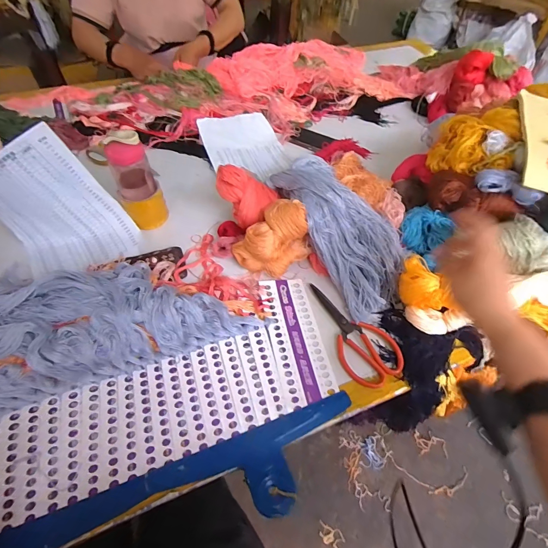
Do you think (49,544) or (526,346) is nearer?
(526,346)

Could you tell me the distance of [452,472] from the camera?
0.991 m

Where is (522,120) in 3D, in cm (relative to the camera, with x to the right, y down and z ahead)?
(41.7, -25.7, 54.2)

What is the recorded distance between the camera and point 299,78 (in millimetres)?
964

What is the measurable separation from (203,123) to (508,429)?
2.743 feet

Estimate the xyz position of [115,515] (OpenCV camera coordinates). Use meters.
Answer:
(-0.193, 0.294, 0.394)

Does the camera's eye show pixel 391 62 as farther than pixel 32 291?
Yes

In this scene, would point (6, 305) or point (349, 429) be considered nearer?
point (6, 305)

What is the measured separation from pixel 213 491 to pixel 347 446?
626mm

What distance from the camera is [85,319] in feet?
1.673

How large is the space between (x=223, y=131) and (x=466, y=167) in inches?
22.21

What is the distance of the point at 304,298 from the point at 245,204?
0.680 feet

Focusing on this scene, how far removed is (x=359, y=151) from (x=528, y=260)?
48.8cm

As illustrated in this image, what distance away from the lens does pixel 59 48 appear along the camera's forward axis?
1.545 meters

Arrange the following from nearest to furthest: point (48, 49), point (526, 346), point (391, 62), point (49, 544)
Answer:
point (526, 346) < point (49, 544) < point (391, 62) < point (48, 49)

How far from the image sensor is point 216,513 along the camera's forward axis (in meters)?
0.521

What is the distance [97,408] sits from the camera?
0.470m

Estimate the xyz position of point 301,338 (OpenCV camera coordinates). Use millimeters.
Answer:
(47, 109, 542)

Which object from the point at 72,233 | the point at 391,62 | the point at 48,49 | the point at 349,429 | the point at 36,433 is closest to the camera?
the point at 36,433

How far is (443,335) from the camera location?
1.761 ft

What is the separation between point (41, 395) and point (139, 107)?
28.62 inches

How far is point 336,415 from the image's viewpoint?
0.466 metres

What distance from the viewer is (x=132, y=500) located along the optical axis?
0.402 m
